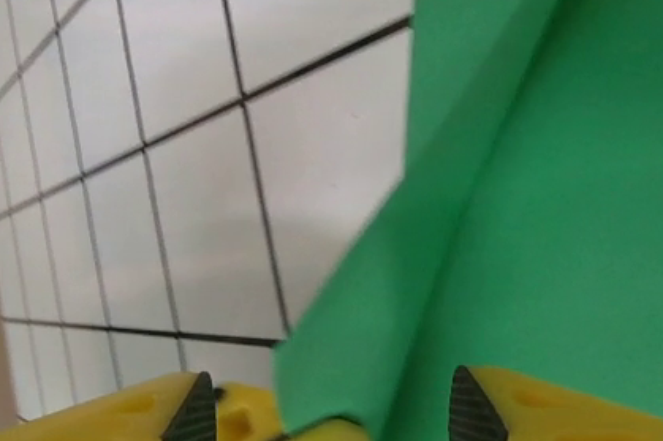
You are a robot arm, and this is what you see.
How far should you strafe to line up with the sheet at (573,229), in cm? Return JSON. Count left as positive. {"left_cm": -6.0}
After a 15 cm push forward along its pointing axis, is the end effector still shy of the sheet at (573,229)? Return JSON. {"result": false}
